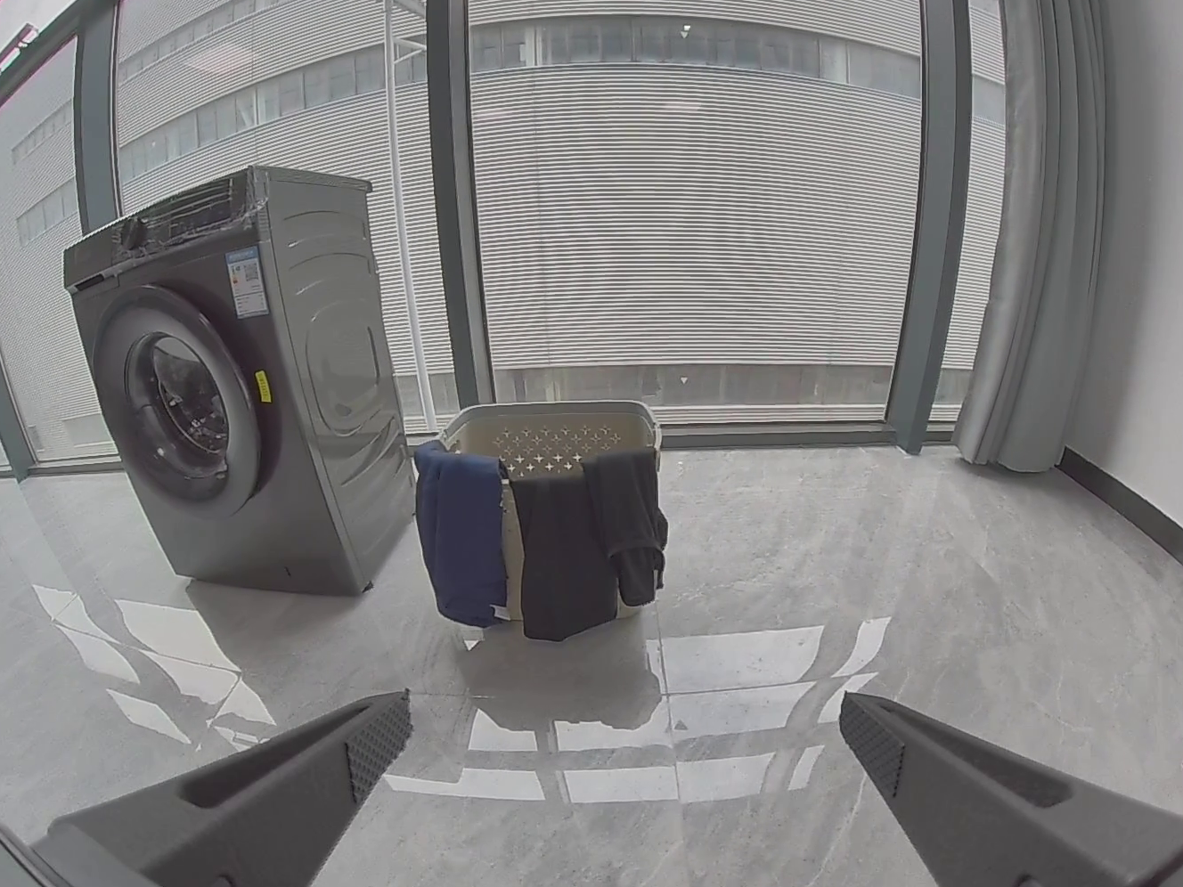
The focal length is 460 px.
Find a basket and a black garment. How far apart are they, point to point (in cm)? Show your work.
Basket: at (537, 439), depth ~ 92.8 cm
Black garment: at (621, 477), depth ~ 66.6 cm
Offset in the image plane ~ 17.8 cm
Depth offset = 92.8 - 66.6 = 26.2 cm
Total distance = sqrt(offset in the image plane**2 + depth offset**2) = sqrt(17.8**2 + 26.2**2) = 31.7 cm
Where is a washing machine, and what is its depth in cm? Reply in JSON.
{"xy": [229, 306], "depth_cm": 60.0}
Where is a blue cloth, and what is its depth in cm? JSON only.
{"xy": [460, 516], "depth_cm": 67.2}
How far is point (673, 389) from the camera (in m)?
1.526
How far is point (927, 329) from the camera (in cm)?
129.4
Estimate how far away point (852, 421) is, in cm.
158.5
